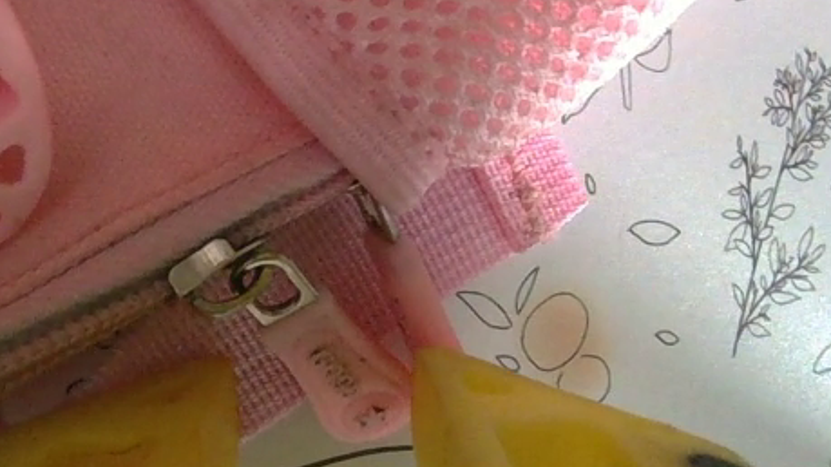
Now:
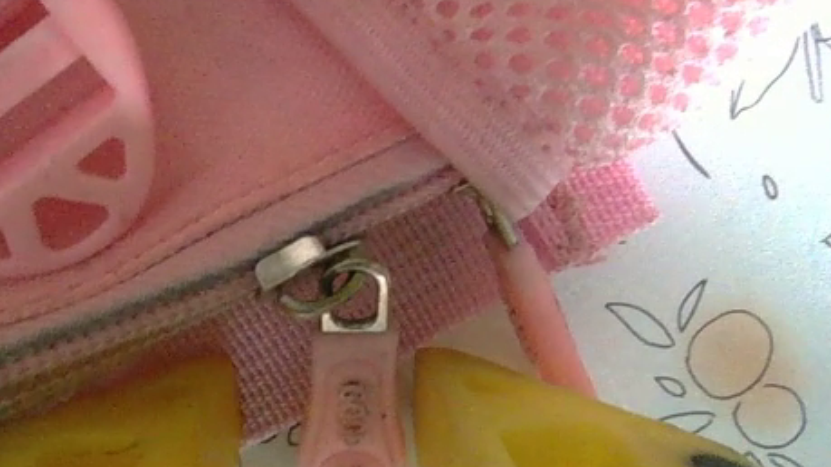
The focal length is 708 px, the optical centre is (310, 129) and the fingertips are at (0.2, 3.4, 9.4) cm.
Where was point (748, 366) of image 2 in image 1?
[569, 341]
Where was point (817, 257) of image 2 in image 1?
[623, 244]
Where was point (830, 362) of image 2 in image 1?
[631, 333]
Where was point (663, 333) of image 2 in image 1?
[503, 317]
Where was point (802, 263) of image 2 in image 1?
[612, 249]
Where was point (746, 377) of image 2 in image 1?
[567, 350]
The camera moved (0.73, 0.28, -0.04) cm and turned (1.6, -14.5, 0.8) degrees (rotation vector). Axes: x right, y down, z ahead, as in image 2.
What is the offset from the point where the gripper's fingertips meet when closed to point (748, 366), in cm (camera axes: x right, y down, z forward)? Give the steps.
In image 1: (569, 341)
Lens distortion: small
With the camera's turn undone = (569, 341) rotated by (-1.6, 14.5, -0.8) degrees = (806, 389)
Disparity in x = 806 - 748 = 58 px
Pixels from centre = 806 - 310 = 496 px
Depth = (focal length * move right - pixels from centre * move ahead) / disparity = (708 * 0.73 - 496 * (-0.04)) / 58 = (516.84 - (-19.84)) / 58 = 536.68 / 58 = 9.3 cm
Right of the camera = (x - centre x) * depth / focal length = (748 - 310) * 9.3 / 708 = 5.8 cm
Down from the camera = (y - centre y) * depth / focal length = (366 - 129) * 9.3 / 708 = 3.1 cm
Offset = (right, down, depth) - fingertips = (5.8, 3.1, 9.3) - (0.2, 3.4, 9.4) = (5.6, -0.3, -0.1) cm
Would the fingertips close on that exact spot? no
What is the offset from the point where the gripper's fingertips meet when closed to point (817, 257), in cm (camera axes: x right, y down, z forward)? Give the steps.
In image 1: (623, 244)
Lens distortion: small
With the camera's turn undone = (623, 244) rotated by (-1.6, 14.5, -0.8) degrees = (875, 279)
Disparity in x = 875 - 817 = 58 px
Pixels from centre = 875 - 310 = 565 px
Depth = (focal length * move right - pixels from centre * move ahead) / disparity = (708 * 0.73 - 565 * (-0.04)) / 58 = (516.84 - (-22.6)) / 58 = 539.44 / 58 = 9.3 cm
Right of the camera = (x - centre x) * depth / focal length = (817 - 310) * 9.3 / 708 = 6.7 cm
Down from the camera = (y - centre y) * depth / focal length = (257 - 129) * 9.3 / 708 = 1.7 cm
Offset = (right, down, depth) - fingertips = (6.7, 1.7, 9.3) - (0.2, 3.4, 9.4) = (6.5, -1.7, -0.1) cm
Would the fingertips close on that exact spot? no
